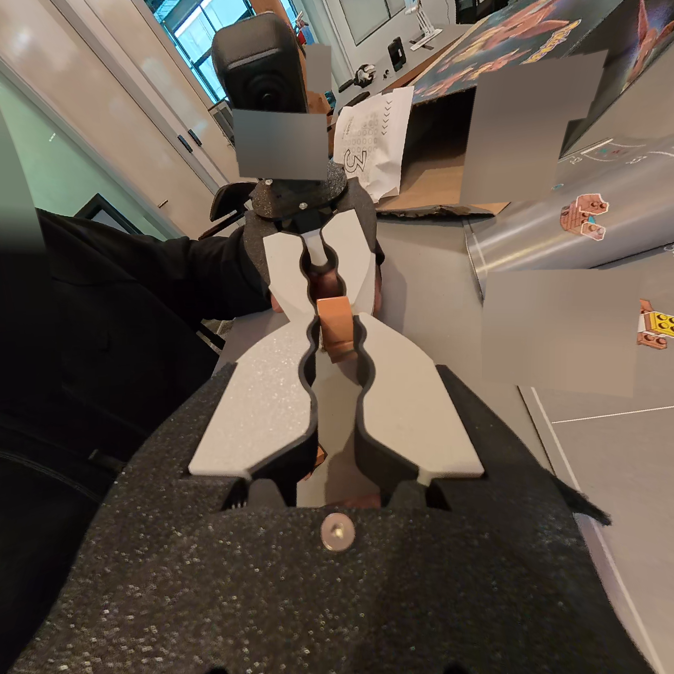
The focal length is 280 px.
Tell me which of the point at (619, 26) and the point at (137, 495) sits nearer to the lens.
point at (137, 495)
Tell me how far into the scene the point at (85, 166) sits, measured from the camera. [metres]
2.004
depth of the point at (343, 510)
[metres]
0.052
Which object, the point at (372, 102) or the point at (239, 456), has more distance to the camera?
point at (372, 102)
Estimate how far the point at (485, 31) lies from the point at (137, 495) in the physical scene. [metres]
0.585
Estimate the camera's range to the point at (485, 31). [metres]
0.371
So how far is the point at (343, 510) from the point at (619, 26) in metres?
0.404
